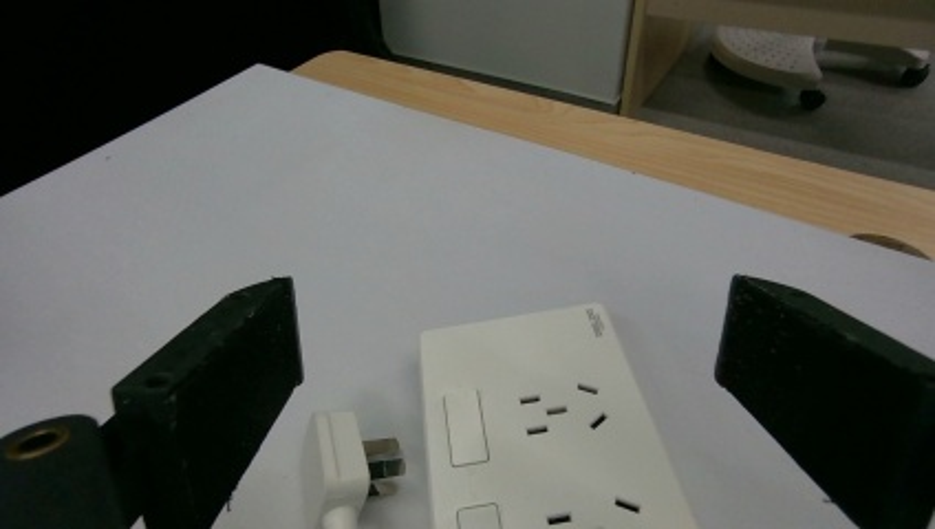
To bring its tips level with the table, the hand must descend 112mm.
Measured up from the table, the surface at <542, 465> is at 25mm.
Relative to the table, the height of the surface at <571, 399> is 24mm.
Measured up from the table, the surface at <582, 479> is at 25mm.
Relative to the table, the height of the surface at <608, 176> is 0mm.
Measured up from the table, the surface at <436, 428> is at 24mm.
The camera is 199mm above the table.
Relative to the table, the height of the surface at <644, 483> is 25mm.
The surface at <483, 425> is 24mm above the table.
